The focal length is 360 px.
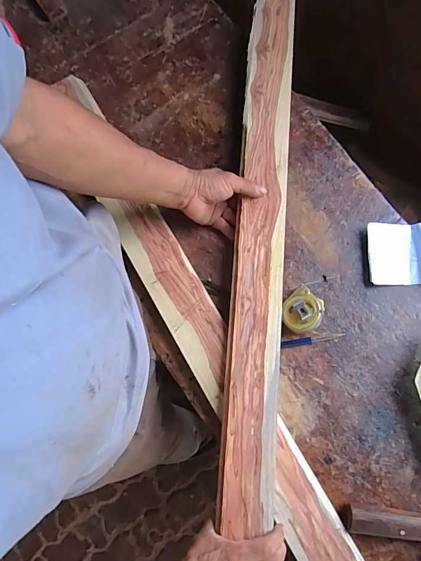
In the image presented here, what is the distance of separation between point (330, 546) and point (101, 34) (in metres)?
0.972

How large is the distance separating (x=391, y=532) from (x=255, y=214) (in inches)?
20.23

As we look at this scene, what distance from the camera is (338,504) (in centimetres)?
50.5

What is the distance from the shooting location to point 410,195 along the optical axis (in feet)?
4.398

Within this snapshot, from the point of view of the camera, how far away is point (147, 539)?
1178mm

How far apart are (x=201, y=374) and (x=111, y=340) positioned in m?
0.215

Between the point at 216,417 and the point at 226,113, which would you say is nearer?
the point at 216,417

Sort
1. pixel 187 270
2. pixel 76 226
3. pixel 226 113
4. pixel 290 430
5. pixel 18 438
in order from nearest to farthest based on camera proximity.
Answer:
pixel 18 438 → pixel 76 226 → pixel 290 430 → pixel 187 270 → pixel 226 113

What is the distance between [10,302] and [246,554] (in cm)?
41.6

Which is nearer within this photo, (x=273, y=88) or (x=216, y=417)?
(x=216, y=417)

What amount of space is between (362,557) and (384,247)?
1.560 feet

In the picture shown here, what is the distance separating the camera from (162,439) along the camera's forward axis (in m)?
0.670

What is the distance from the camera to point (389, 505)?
489 mm

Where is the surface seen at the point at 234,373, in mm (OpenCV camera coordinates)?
(38, 138, 526)

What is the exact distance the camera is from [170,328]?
59.0cm

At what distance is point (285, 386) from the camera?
562mm

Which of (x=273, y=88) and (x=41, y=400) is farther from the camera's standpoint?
(x=273, y=88)

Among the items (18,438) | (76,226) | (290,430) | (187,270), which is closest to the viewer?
(18,438)

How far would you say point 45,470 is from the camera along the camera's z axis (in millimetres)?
319

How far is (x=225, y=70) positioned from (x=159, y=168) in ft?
1.063

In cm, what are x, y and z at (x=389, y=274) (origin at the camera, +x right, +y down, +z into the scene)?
(30.2, -0.9, 57.7)

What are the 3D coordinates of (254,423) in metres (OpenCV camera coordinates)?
(0.066, 0.209, 0.508)

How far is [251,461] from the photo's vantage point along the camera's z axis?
49.8 cm
